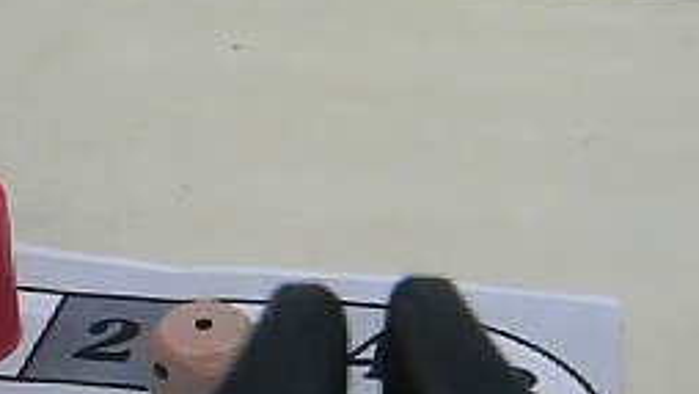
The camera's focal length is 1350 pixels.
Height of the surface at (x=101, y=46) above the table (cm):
0.0
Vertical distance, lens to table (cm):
29.0
